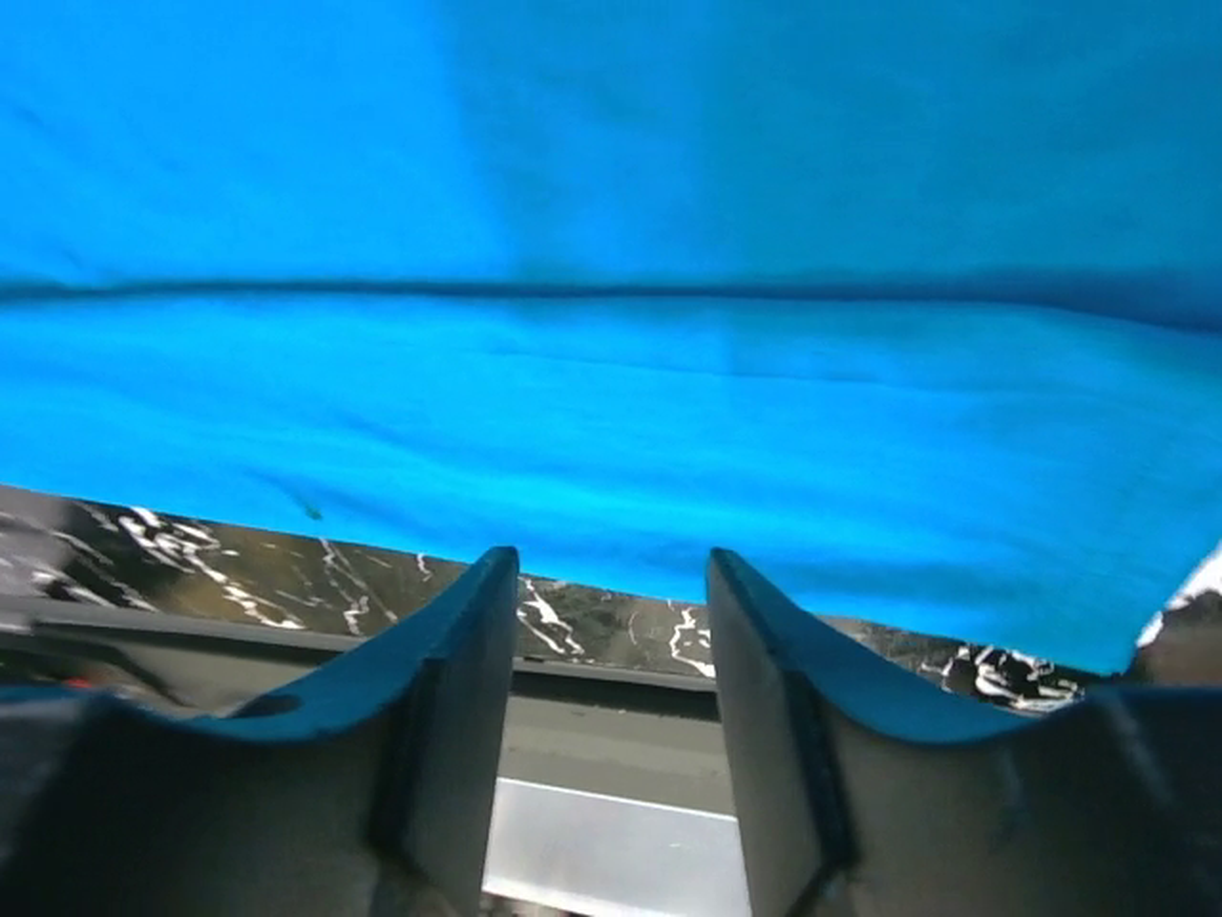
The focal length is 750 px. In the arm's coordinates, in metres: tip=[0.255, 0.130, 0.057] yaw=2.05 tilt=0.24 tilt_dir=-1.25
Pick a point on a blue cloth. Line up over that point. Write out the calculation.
Blue cloth: at (833, 291)
Where the gripper would land: (659, 398)
Offset right in the picture ≈ 0.035 m
Offset up in the picture ≈ 0.036 m
Picture right, in the arm's axes = (cos(yaw), sin(yaw)) = (cos(2.05), sin(2.05)) = (-0.461, 0.887)
Picture up, in the arm's axes = (-sin(yaw), cos(yaw)) = (-0.887, -0.461)
Move = offset right × picture right + offset up × picture up = 0.035 × (-0.461, 0.887) + 0.036 × (-0.887, -0.461) = (-0.048, 0.014) m
New position = tip + move = (0.255, 0.130) + (-0.048, 0.014) = (0.207, 0.144) m
Length of the move = √((-0.048)² + 0.014²) = 0.050 m
Already lined up (within 0.02 m)? 0.050 ≥ 0.02, so no
